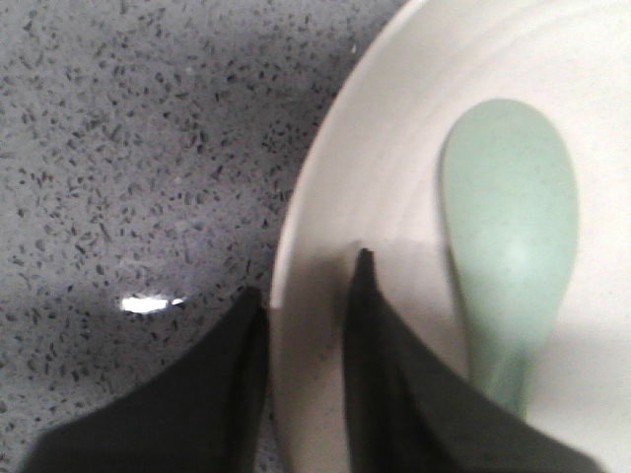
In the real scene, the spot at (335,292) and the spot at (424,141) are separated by 48 millimeters, point to point.
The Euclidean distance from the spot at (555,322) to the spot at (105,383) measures 126 millimeters.
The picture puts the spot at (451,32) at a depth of 124 millimeters.
